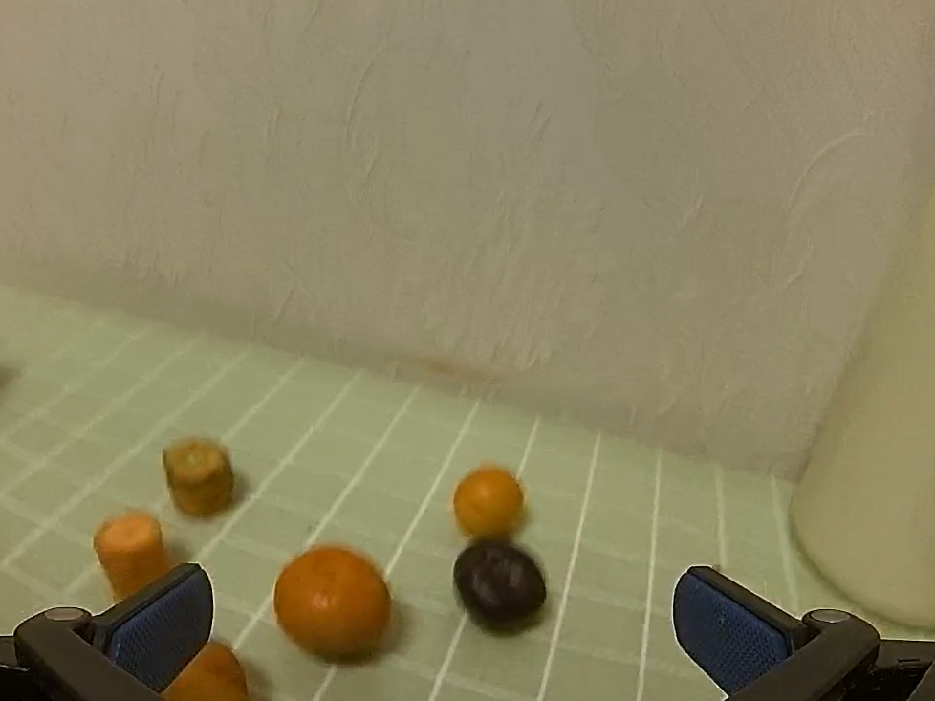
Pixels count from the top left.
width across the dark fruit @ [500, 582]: 0.039m
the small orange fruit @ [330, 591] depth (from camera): 0.248m
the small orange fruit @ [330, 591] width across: 0.044m
